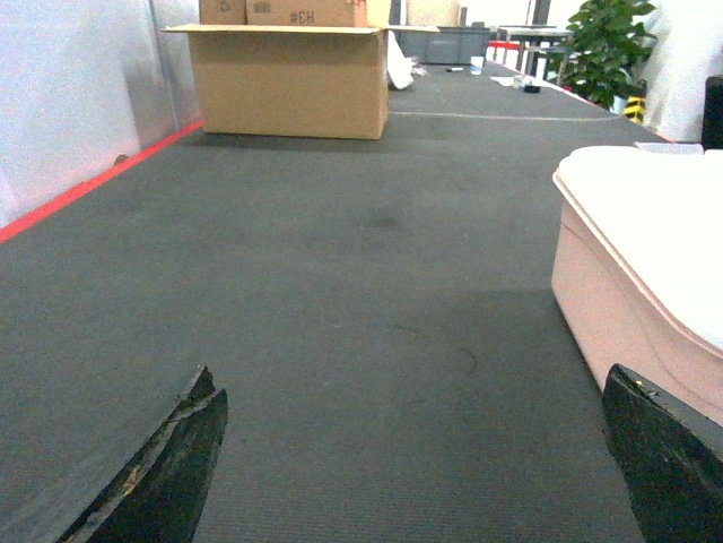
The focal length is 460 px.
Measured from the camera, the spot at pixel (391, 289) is 548 mm away.
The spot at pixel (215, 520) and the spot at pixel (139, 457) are 272 mm apart.
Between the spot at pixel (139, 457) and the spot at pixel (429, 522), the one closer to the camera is the spot at pixel (139, 457).
